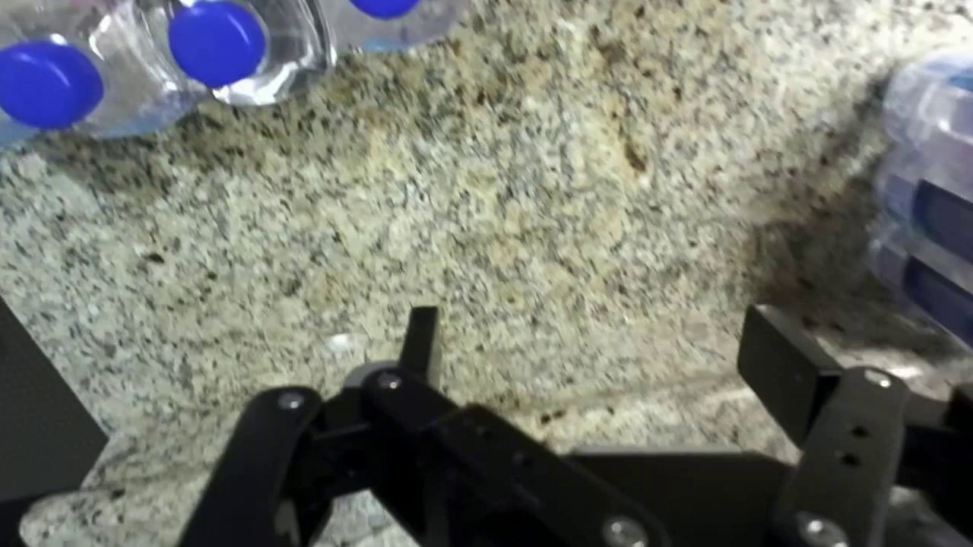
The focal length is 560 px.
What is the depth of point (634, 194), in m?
0.45
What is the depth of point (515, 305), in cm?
49.2
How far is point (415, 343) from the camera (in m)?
0.13
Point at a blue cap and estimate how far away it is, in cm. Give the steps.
Location: (49, 83)
Opposite edges: (52, 36), (52, 129)
Apparent size = 129 - 36 = 93 px
Real size ≈ 3.2 cm
Distance from the camera = focal length * real size / apparent size = 560 * 3.2 / 93 = 19.3 cm
